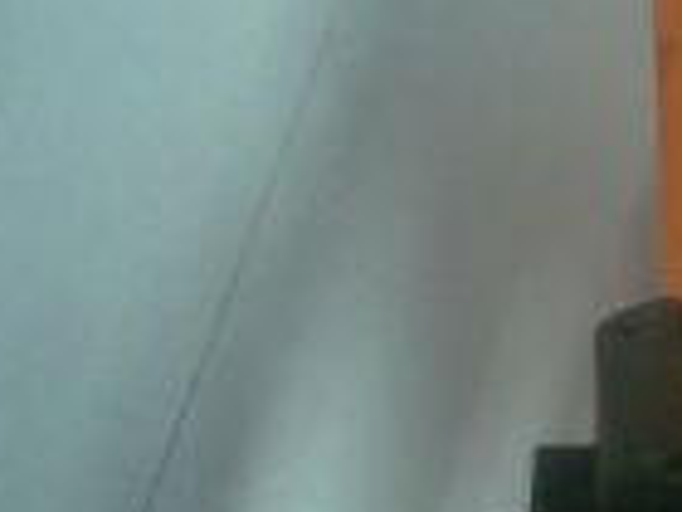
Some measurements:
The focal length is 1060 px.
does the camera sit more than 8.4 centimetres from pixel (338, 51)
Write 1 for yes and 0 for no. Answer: 1
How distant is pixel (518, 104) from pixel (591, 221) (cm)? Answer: About 2 centimetres
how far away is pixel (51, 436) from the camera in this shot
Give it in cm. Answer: About 17 centimetres
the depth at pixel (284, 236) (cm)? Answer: About 17 centimetres
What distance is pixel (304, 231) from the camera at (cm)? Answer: About 17 centimetres
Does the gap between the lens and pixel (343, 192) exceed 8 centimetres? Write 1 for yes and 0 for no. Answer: 1
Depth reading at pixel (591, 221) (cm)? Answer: About 18 centimetres
